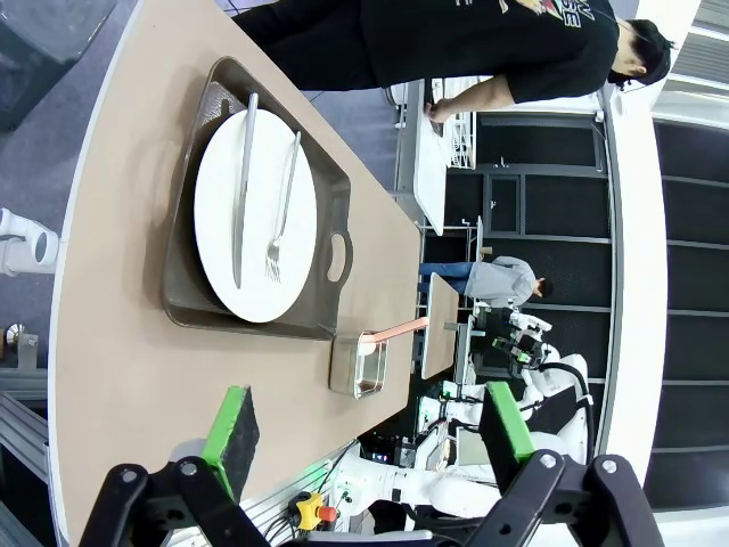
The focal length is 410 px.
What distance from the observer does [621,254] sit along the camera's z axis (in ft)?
12.075

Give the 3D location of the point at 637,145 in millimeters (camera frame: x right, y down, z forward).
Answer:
(2962, -1453, 3632)

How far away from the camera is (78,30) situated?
590 mm

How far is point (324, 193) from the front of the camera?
0.672 metres

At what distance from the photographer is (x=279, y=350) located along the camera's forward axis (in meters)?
0.573

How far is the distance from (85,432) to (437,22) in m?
1.032

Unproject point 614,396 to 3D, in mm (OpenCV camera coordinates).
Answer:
(2508, 1164, 3502)

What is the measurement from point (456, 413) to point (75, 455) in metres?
2.253

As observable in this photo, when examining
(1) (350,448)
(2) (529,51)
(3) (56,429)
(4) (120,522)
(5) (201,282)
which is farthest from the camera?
(1) (350,448)

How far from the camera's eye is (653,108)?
11.472ft

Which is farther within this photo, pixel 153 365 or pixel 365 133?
pixel 365 133

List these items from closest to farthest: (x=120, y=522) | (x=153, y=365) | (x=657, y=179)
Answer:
(x=120, y=522) < (x=153, y=365) < (x=657, y=179)

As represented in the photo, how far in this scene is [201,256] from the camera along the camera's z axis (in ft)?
1.255

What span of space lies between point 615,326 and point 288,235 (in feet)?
13.623

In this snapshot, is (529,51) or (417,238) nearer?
(529,51)

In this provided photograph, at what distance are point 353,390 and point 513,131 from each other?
452.8 cm

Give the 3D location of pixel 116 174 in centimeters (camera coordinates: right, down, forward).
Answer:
(-21.0, -8.9, 30.1)

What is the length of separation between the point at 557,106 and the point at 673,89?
143.3cm

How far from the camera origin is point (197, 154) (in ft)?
1.286

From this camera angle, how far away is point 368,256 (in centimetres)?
89.8

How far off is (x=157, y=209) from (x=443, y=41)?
848mm

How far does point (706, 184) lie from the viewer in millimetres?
3272
